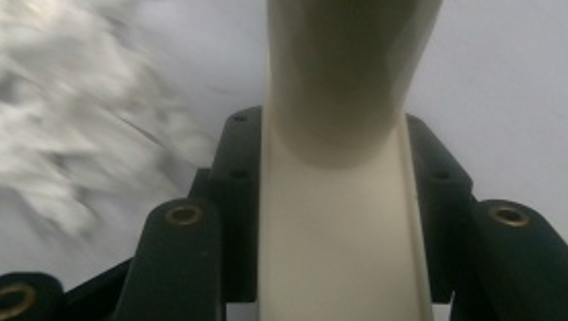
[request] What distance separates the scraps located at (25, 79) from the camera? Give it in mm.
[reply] approx. 159 millimetres
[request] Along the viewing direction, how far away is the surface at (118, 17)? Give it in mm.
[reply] approx. 177 millimetres
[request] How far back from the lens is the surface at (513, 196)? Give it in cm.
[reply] approx. 18.1 centimetres
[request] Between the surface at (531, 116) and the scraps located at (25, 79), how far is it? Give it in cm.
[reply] approx. 20.9 centimetres
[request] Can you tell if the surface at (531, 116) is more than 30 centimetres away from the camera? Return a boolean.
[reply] false
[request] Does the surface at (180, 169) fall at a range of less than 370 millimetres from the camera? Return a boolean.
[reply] true
